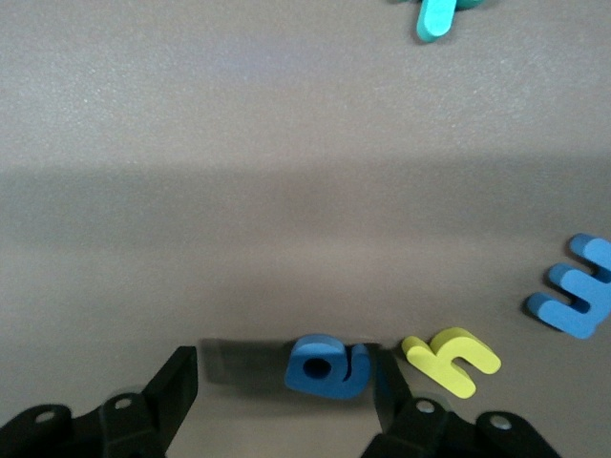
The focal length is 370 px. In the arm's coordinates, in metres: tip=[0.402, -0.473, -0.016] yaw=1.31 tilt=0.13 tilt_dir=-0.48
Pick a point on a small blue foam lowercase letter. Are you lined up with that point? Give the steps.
Small blue foam lowercase letter: pixel (326, 364)
Spot straight below the gripper: (285, 372)
Offset right in the image ≈ 0.019 m
Offset up in the image ≈ 0.011 m
Image right, in the arm's axes = (cos(yaw), sin(yaw)) = (cos(1.31), sin(1.31)) = (0.258, 0.966)
Image up, in the arm's axes = (-sin(yaw), cos(yaw)) = (-0.966, 0.258)
Move = offset right × image right + offset up × image up = 0.019 × (0.258, 0.966) + 0.011 × (-0.966, 0.258) = (-0.006, 0.021) m
New position = tip + move = (0.402, -0.473) + (-0.006, 0.021) = (0.396, -0.452) m
Length of the move = √((-0.006)² + 0.021²) = 0.022 m
Lined up (within 0.02 m)? 0.022 ≥ 0.02, so no
